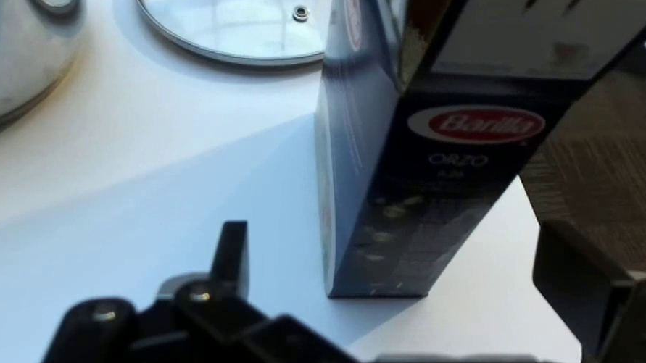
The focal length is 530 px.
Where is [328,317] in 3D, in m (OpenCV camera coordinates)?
(0.002, 0.059, 0.229)

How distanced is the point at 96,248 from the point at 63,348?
0.501 feet

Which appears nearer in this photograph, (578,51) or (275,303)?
(578,51)

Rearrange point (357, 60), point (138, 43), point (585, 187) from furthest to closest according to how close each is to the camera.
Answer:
point (585, 187) > point (138, 43) > point (357, 60)

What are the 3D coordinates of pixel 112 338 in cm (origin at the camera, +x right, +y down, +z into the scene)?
(-3.9, 2.9, 9.7)

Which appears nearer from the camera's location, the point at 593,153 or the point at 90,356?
the point at 90,356

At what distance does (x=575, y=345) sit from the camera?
230 millimetres

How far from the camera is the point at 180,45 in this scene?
306mm

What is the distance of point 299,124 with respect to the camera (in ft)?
0.95

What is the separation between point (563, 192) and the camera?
1106 millimetres

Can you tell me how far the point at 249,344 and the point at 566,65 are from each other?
89 mm

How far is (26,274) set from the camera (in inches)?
8.89

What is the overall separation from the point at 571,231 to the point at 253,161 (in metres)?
0.16

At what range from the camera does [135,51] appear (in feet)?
1.02

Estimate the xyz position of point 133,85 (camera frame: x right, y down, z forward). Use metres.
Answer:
(-0.108, -0.054, 0.295)

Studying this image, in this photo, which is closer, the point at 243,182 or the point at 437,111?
the point at 437,111

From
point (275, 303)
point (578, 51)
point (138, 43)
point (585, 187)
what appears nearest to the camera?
point (578, 51)

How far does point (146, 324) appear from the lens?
0.365 ft

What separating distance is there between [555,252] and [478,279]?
0.315 ft

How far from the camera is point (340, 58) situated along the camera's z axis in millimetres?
195

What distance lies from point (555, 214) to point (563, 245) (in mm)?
1004

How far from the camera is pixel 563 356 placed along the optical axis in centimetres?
22.8

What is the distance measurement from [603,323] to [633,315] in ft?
0.10
